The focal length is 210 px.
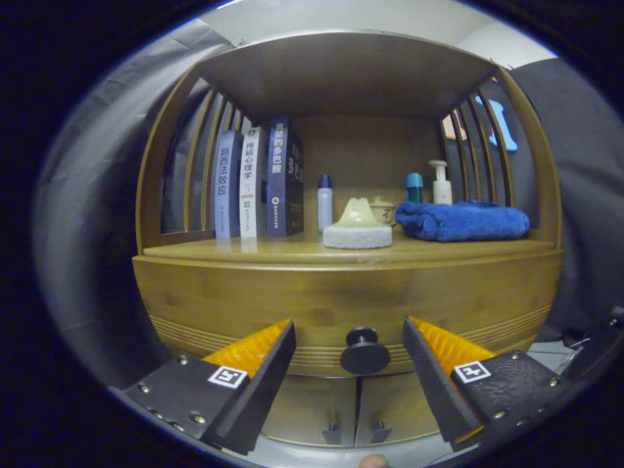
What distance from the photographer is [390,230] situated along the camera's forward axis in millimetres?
204

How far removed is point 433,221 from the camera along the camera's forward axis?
8.76 inches

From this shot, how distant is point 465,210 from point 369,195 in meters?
0.317

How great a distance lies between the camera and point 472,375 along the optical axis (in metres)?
0.049

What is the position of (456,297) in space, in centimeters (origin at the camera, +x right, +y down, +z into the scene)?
(12.8, 6.6, 15.2)

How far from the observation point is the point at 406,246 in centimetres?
20.8

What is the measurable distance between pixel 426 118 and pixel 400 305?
1.955 feet

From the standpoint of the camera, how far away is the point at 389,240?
0.675 feet

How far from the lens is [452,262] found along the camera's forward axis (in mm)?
155

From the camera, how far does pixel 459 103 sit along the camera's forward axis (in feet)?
1.055

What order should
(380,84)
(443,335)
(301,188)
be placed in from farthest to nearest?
(301,188) > (380,84) > (443,335)

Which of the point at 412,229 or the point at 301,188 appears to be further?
the point at 301,188

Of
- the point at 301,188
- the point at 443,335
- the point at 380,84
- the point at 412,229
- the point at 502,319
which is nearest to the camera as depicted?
the point at 443,335

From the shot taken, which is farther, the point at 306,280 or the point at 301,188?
the point at 301,188

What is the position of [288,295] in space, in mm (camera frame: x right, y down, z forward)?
(-21, 58, 171)

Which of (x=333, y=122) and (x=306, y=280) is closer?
(x=306, y=280)

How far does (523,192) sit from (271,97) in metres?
0.937

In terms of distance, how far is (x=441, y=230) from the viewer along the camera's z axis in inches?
8.36

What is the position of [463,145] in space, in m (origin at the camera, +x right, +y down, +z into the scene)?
(0.338, -0.245, 0.361)

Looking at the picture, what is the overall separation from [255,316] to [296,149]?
1.303ft

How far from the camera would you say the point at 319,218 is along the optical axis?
0.438 meters

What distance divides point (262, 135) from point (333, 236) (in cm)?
31.4

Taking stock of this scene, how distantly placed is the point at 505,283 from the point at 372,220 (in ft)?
0.544
